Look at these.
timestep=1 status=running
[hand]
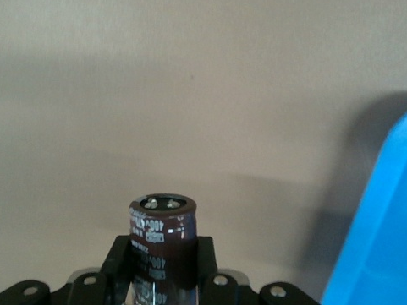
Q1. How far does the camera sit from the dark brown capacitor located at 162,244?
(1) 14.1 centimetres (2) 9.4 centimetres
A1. (1) 14.1 centimetres

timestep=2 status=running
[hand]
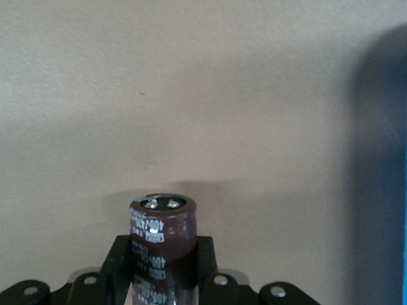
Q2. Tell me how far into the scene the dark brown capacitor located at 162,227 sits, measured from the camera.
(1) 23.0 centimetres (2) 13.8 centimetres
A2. (2) 13.8 centimetres

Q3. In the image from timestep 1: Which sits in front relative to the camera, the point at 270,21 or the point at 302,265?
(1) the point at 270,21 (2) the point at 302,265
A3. (1) the point at 270,21

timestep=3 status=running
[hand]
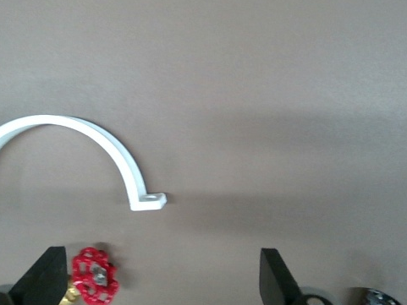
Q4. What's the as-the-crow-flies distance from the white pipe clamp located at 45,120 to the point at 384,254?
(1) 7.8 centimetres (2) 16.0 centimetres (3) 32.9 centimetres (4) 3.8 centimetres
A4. (3) 32.9 centimetres

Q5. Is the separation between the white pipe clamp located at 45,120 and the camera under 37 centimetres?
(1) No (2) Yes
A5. (2) Yes

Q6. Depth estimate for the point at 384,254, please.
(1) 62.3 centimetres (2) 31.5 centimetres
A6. (2) 31.5 centimetres

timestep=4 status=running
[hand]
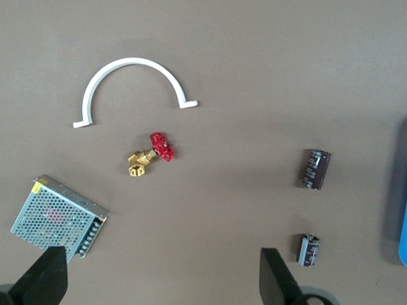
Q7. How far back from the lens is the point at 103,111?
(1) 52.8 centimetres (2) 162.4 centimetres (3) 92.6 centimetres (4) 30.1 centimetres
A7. (1) 52.8 centimetres

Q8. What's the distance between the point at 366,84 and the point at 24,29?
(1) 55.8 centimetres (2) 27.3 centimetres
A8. (1) 55.8 centimetres

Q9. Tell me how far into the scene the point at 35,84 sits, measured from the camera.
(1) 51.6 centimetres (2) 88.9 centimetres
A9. (1) 51.6 centimetres

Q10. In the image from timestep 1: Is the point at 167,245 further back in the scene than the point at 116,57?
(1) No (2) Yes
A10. (1) No

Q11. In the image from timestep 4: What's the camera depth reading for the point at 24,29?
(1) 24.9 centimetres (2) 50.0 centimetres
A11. (2) 50.0 centimetres

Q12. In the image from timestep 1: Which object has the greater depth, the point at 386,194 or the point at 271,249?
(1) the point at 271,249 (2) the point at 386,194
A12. (1) the point at 271,249

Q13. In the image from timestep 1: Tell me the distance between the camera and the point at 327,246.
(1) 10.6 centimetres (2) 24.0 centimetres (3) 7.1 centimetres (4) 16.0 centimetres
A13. (2) 24.0 centimetres

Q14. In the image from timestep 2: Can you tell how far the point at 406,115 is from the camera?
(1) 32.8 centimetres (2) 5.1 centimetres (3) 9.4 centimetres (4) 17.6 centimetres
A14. (4) 17.6 centimetres

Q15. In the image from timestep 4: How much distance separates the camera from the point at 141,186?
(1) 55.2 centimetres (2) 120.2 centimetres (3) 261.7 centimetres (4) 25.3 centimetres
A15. (1) 55.2 centimetres

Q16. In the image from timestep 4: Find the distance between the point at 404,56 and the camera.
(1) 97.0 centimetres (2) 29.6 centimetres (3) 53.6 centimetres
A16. (3) 53.6 centimetres

